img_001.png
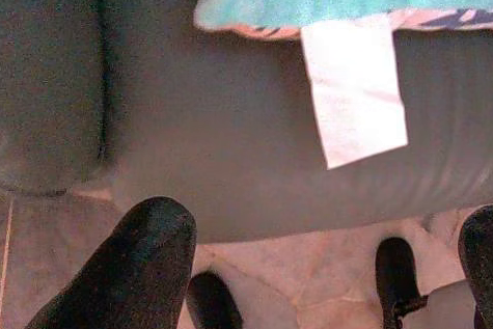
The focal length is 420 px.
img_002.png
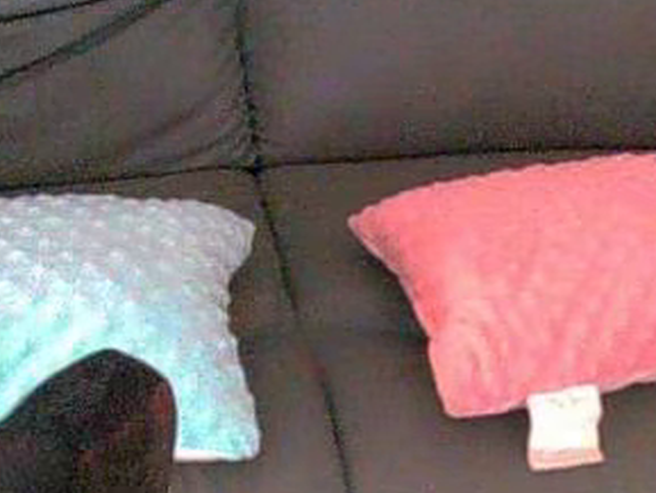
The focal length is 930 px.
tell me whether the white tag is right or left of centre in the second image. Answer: Right
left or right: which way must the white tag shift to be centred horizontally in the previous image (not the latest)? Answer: Left
